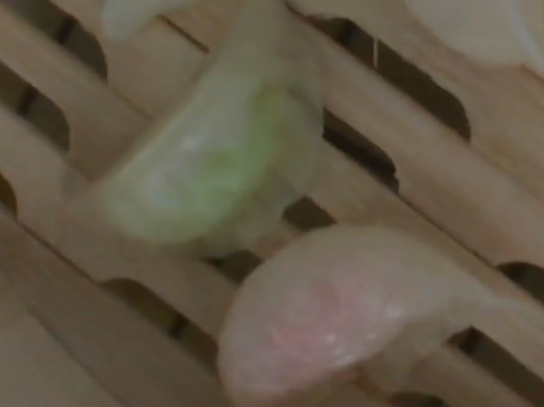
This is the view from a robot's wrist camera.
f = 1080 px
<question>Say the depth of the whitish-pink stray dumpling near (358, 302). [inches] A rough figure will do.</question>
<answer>Maybe 7 inches.</answer>
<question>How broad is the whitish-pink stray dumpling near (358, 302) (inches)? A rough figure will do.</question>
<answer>The whitish-pink stray dumpling near (358, 302): about 1 inch.</answer>
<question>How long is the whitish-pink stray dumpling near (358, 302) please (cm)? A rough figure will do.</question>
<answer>Maybe 4 centimetres.</answer>
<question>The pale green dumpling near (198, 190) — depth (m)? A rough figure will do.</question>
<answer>Its depth is about 0.17 metres.</answer>
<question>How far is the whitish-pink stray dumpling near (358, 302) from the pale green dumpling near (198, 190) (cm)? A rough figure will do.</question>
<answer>My estimate is 3 centimetres.</answer>
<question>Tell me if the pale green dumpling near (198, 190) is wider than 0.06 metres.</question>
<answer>No.</answer>
